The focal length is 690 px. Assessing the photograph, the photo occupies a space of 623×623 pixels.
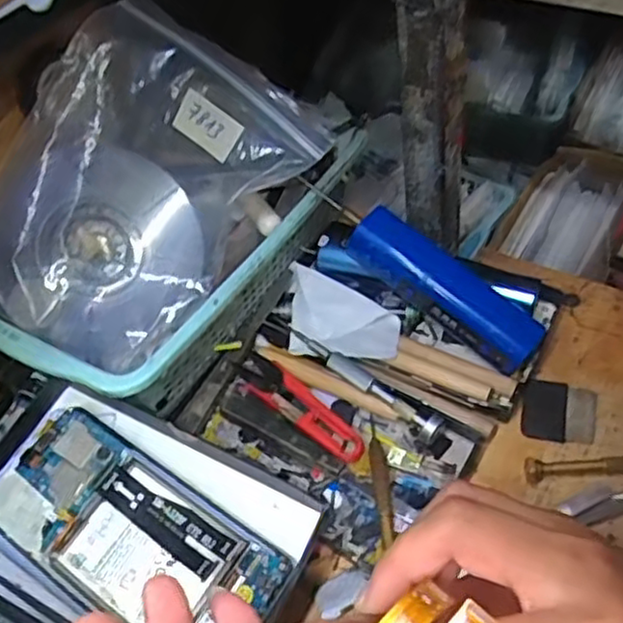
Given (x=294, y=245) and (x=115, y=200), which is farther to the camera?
(x=294, y=245)

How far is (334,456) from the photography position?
1.305 feet

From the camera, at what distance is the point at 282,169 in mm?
384

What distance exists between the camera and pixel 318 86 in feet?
2.627

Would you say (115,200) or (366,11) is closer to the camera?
(115,200)

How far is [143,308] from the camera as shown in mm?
418

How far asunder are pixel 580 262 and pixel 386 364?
0.272 m

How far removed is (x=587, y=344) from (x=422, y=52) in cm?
21.0

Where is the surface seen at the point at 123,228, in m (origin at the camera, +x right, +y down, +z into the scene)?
(-0.110, -0.049, 0.413)

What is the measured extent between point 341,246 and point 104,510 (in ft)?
0.745

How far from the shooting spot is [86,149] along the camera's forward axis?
39.7 centimetres

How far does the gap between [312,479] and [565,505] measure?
14.1 cm

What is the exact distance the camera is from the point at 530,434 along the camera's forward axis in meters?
0.404

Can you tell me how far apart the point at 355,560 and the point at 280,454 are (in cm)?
7.6

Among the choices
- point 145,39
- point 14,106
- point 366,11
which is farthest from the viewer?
point 366,11

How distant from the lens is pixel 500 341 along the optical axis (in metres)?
0.407

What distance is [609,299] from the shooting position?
0.450 metres

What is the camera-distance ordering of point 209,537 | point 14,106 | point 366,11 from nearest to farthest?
point 209,537 → point 14,106 → point 366,11

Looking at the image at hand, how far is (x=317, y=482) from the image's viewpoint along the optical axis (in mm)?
401

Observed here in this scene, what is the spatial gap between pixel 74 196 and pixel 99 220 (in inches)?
0.75

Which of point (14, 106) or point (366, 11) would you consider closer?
point (14, 106)

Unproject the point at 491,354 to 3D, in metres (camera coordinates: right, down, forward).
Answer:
(0.108, 0.026, 0.412)

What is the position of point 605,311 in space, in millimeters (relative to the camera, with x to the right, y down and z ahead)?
(193, 0, 446)
